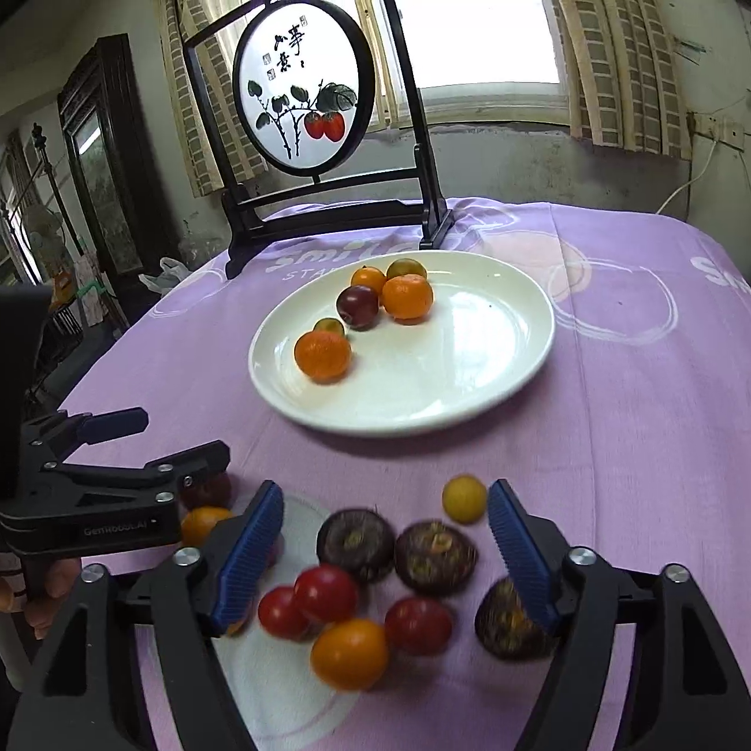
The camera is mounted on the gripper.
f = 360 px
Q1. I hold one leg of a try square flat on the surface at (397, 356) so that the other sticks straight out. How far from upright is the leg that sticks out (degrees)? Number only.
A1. 2

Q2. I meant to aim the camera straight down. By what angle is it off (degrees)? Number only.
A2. 48

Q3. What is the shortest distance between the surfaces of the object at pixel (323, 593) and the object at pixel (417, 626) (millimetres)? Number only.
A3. 15

